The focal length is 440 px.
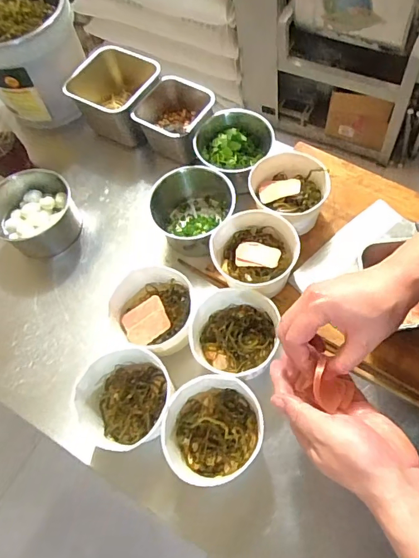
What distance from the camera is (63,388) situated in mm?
654

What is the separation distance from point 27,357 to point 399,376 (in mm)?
531

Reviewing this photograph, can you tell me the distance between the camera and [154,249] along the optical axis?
28.85 inches

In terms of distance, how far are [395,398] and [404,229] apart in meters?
0.26

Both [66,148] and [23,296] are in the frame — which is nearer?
[23,296]

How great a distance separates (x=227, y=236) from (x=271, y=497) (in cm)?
35.1

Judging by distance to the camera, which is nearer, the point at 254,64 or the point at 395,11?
the point at 395,11

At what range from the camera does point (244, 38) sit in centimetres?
149.6

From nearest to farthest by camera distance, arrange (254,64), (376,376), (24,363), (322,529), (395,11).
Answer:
(322,529), (376,376), (24,363), (395,11), (254,64)

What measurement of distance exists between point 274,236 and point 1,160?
0.50 metres

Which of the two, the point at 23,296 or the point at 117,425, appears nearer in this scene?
the point at 117,425

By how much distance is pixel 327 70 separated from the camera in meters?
1.49

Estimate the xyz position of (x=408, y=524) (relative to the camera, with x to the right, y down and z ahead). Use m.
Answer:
(0.151, 0.185, 0.331)

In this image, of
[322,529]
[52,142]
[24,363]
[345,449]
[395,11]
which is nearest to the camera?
[345,449]

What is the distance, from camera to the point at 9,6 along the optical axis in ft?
2.47

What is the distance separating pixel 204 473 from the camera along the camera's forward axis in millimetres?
559

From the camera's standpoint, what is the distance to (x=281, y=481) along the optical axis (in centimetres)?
57.0

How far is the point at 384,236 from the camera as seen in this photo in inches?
25.67

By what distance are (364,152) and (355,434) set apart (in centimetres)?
161.1

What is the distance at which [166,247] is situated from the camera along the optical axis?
72.8 centimetres

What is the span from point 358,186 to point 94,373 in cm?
49.9

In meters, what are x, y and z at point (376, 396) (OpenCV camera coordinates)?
(0.229, 0.159, 0.585)

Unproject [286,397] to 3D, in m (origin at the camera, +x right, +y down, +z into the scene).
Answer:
(0.074, 0.111, 0.418)
